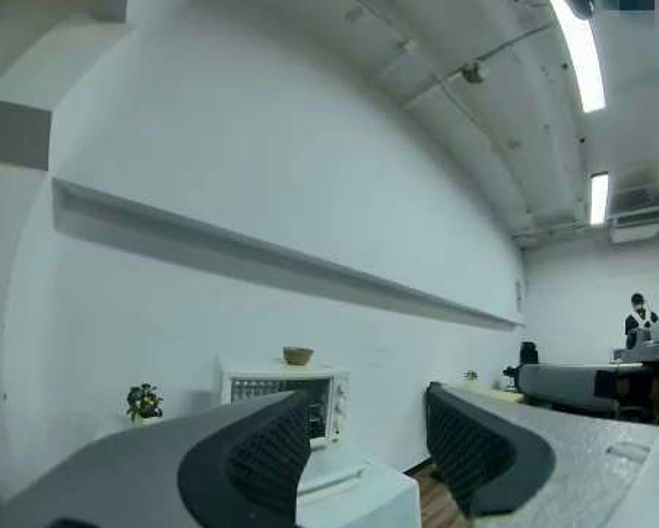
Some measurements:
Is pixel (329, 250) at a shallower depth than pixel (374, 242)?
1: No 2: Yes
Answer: 2
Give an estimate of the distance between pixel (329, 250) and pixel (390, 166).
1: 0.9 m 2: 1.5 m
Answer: 1
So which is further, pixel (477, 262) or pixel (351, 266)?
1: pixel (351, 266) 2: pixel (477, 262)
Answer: 2
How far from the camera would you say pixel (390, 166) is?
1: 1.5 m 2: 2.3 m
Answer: 1
